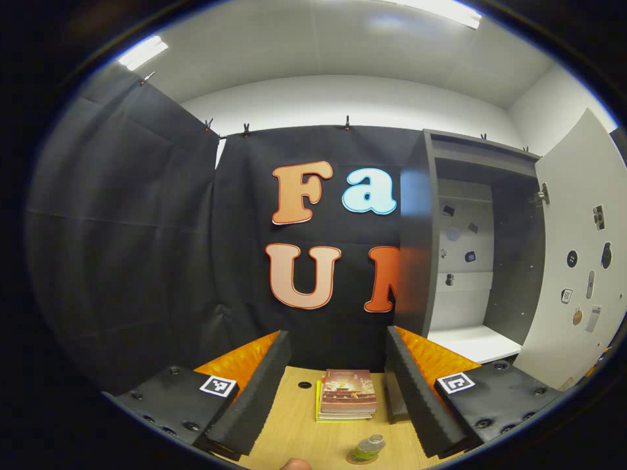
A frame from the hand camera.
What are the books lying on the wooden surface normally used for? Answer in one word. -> Reading
Which is nearest the camera out of the spot at (232, 157) and the spot at (181, 123)? -> The spot at (181, 123).
Depth comparison between the spot at (276, 258) and the spot at (461, 348): which is farther? -> The spot at (276, 258).
Which is nearer to us in this shot, the spot at (347, 273) or the grey cabinet @ (473, 248)? -> The grey cabinet @ (473, 248).
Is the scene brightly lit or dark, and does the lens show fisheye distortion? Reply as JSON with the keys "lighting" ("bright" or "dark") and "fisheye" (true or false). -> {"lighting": "bright", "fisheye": true}
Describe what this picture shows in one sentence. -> A gripper with two dark jaws reaches over a wooden surface holding a stack of books and a small bottle, beside an open grey cabinet and in front of black cloth decorated with large colourful letters.
